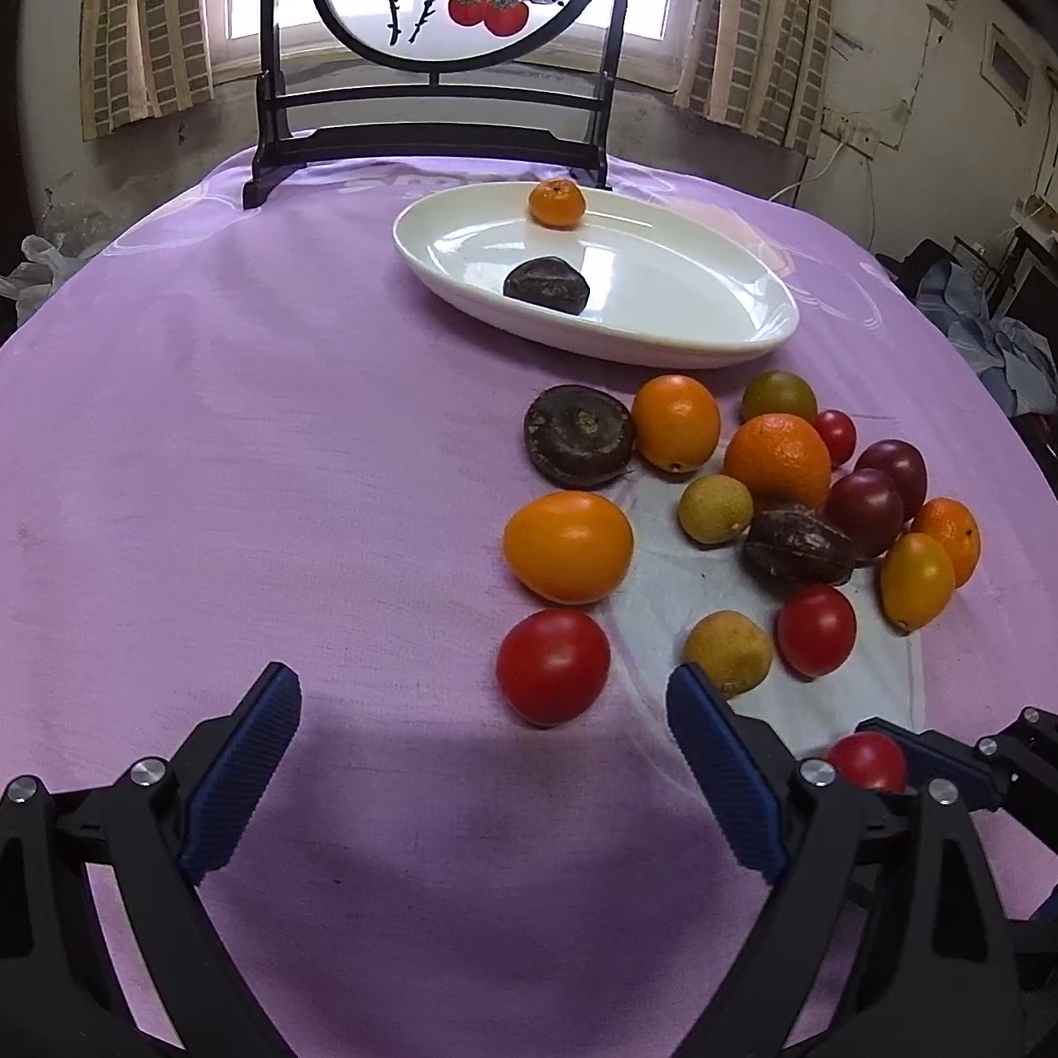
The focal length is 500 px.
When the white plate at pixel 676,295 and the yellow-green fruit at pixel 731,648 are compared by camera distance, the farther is the white plate.
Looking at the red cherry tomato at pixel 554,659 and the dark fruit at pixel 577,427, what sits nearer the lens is the red cherry tomato.
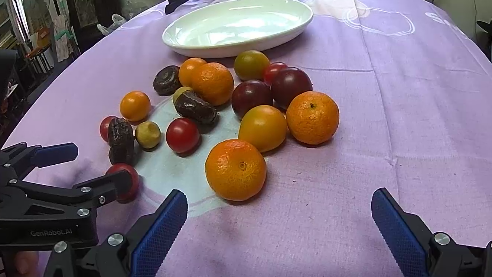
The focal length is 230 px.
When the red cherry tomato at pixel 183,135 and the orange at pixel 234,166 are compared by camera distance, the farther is the red cherry tomato.
